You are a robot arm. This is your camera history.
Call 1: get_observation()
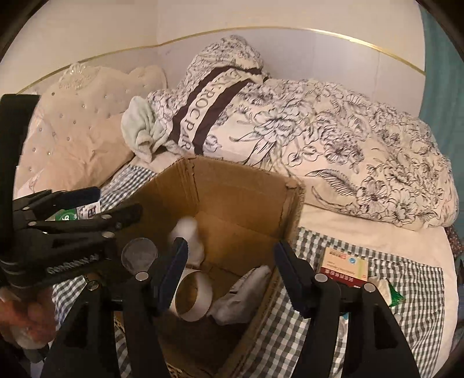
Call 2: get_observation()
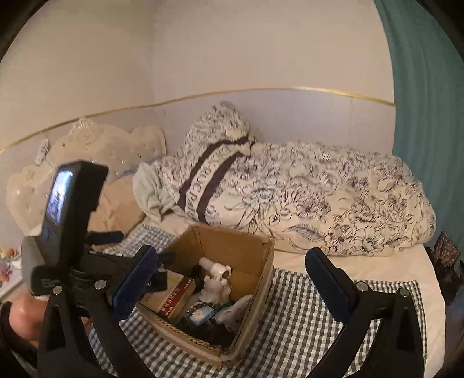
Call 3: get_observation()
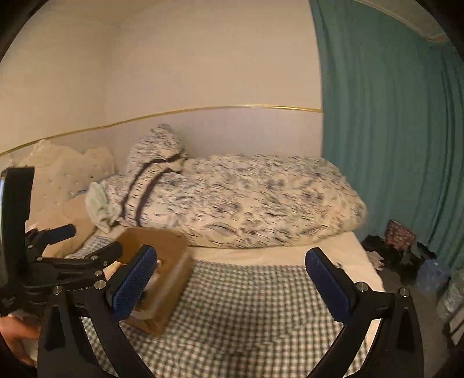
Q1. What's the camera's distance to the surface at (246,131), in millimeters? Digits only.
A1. 1232

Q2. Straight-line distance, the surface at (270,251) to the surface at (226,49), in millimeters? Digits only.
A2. 1386

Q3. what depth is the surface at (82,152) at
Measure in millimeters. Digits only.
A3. 1223

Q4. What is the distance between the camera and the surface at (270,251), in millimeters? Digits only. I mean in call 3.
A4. 635

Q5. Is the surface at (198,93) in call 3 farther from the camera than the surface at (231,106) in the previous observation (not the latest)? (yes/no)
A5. Yes.

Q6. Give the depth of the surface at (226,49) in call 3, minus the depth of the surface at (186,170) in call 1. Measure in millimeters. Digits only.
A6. 698

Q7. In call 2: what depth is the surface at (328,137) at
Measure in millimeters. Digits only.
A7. 995

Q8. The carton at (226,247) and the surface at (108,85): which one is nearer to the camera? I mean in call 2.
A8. carton at (226,247)

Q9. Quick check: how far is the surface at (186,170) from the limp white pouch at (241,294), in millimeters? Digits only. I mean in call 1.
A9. 244

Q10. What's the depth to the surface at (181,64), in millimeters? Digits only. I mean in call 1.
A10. 1166

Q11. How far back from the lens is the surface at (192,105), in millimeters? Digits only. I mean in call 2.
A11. 1375

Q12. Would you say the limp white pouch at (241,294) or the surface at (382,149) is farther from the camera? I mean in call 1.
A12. surface at (382,149)

